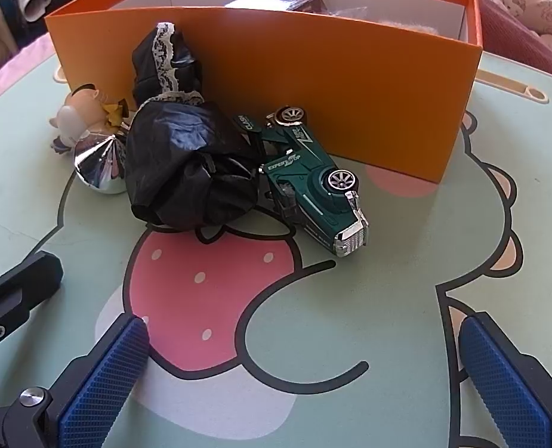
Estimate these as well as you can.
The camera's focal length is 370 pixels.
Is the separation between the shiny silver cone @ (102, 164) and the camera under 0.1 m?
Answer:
nope
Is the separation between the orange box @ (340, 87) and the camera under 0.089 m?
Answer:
nope
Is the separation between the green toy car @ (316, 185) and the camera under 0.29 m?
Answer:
yep
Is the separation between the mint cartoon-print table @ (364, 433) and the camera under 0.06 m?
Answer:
nope
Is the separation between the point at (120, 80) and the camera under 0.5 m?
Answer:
yep
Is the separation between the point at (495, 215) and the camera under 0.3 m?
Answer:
yep
